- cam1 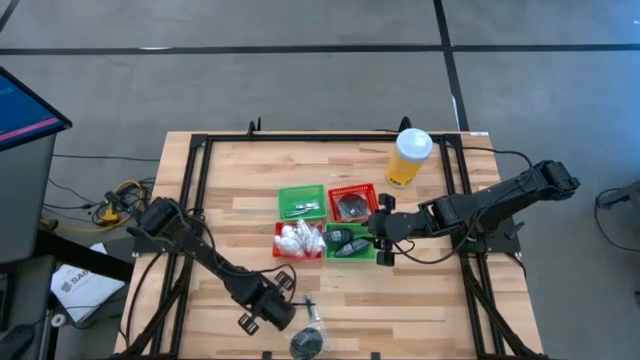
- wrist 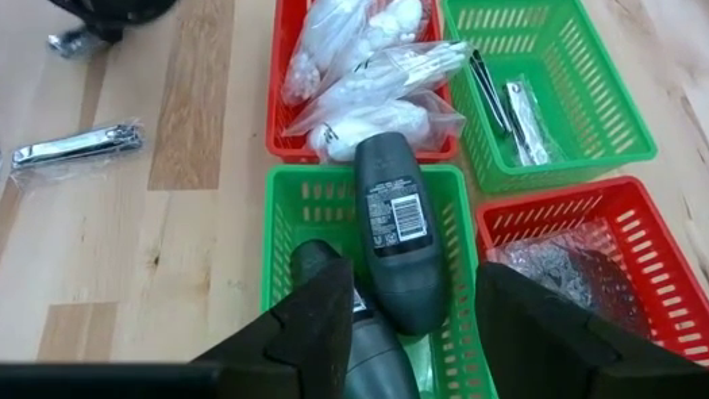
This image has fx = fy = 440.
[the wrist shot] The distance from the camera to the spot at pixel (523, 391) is 7.7 cm.
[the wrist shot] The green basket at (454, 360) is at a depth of 24.5 cm.
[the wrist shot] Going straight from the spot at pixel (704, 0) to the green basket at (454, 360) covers 46.5 cm.
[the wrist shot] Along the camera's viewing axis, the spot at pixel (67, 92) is 32.7 cm out.
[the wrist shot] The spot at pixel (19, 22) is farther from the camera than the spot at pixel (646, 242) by 9.1 cm.
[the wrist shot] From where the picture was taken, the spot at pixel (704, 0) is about 43.4 cm away.
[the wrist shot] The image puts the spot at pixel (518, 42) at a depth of 36.2 cm.
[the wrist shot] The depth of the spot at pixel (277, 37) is 29.4 cm.
